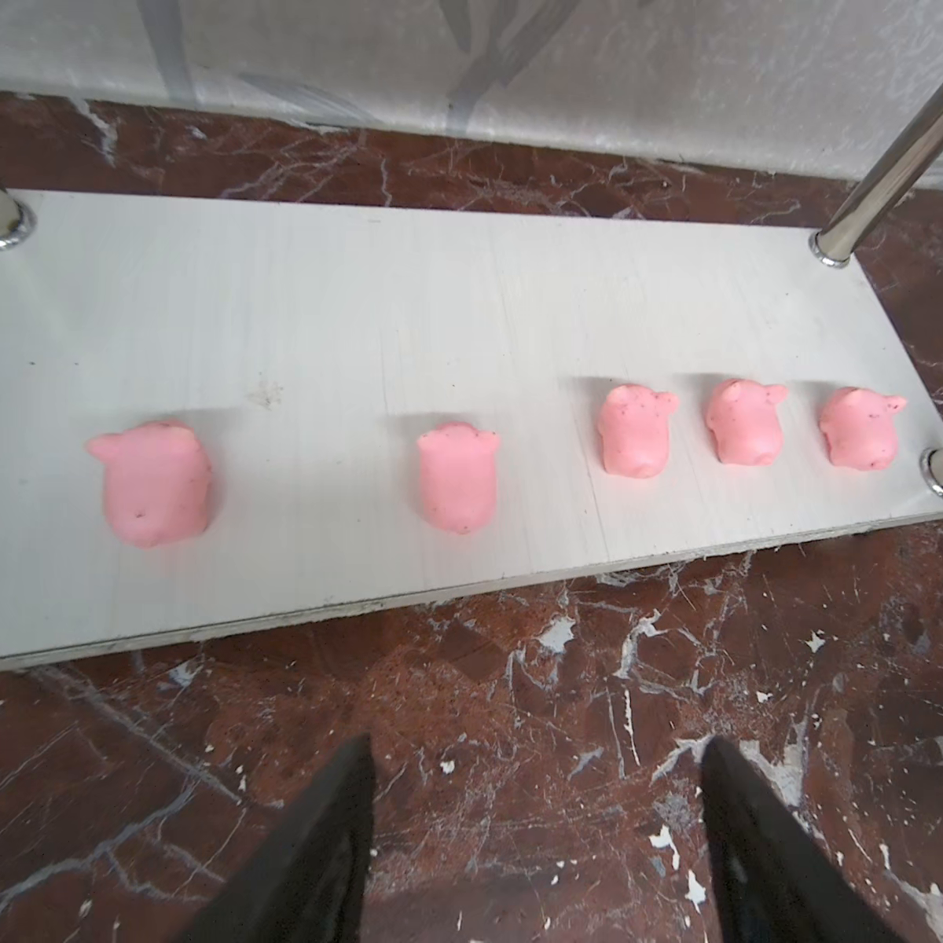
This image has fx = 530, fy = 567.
Operator: Give the distance from the end effector fingertips to the piglet @ [155, 460].
Robot: I estimate 6.5 inches.
